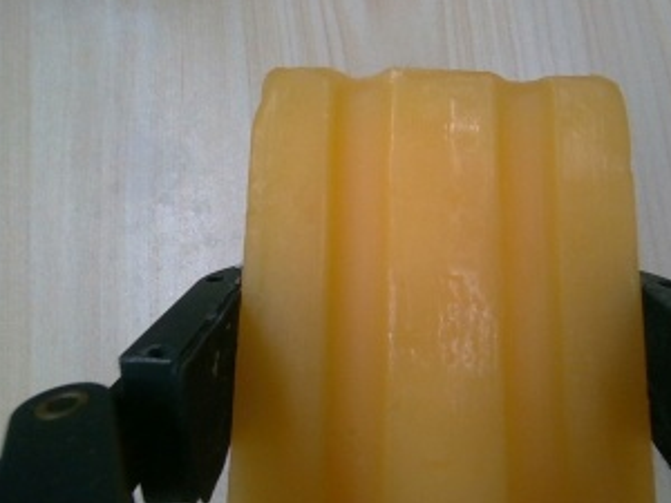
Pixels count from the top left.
> Which sits closer to the camera, the spot at (566, 186) or the spot at (235, 153), in this frame? Answer in a sentence.
From the camera's viewpoint, the closer of the spot at (566, 186) and the spot at (235, 153) is the spot at (566, 186).
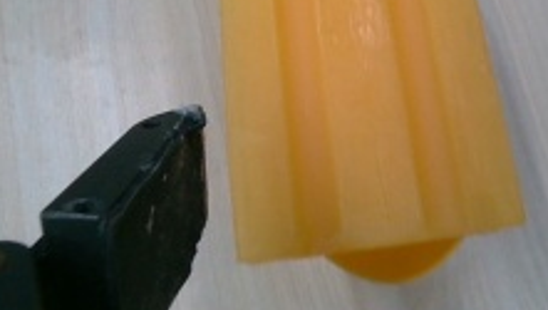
> Which sits closer to the camera, the spot at (167, 93) or the spot at (365, 70), in this frame? Answer in a sentence.
From the camera's viewpoint, the closer of the spot at (167, 93) and the spot at (365, 70) is the spot at (365, 70).
